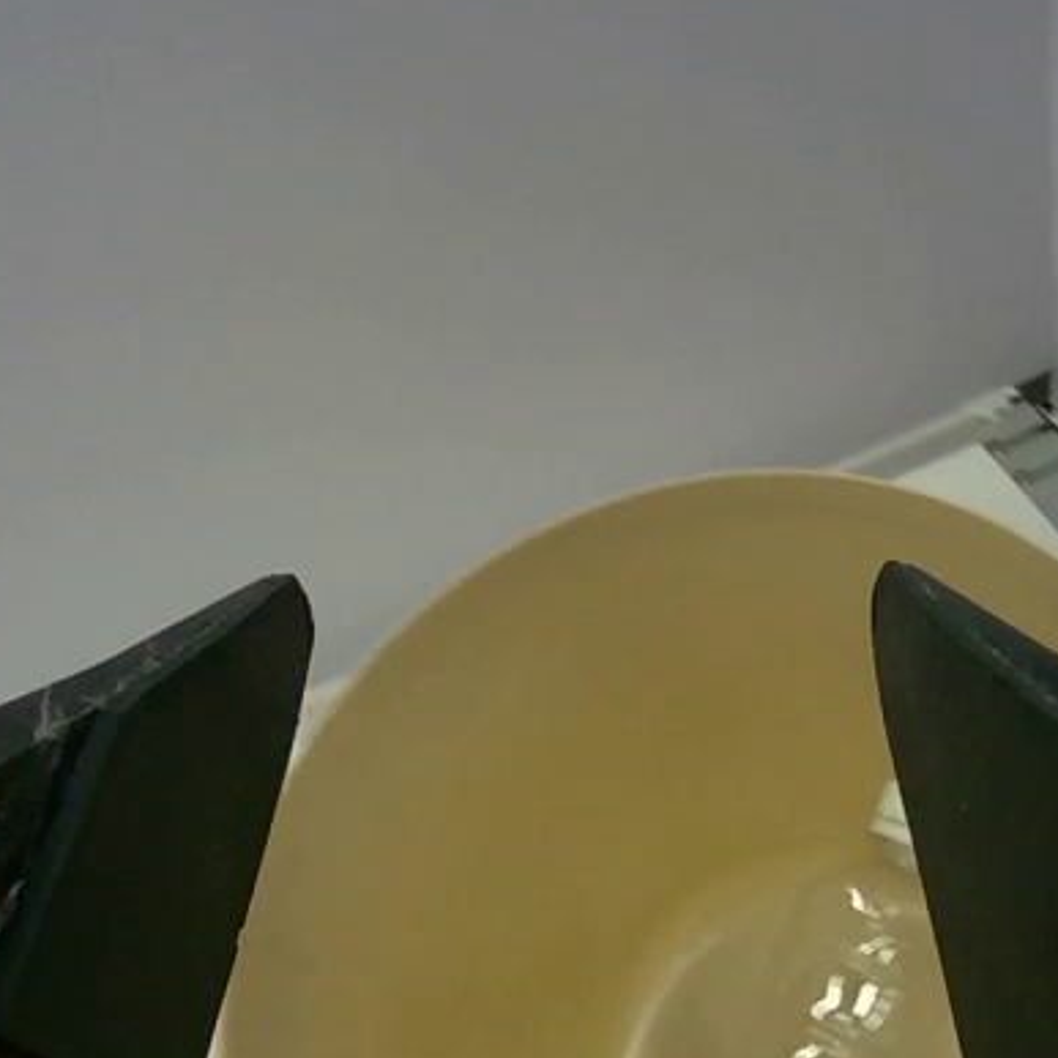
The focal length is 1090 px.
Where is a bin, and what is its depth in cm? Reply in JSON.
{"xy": [539, 723], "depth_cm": 32.9}
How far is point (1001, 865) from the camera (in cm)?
10.1
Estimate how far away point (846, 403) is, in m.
0.60
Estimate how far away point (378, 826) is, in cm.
29.8
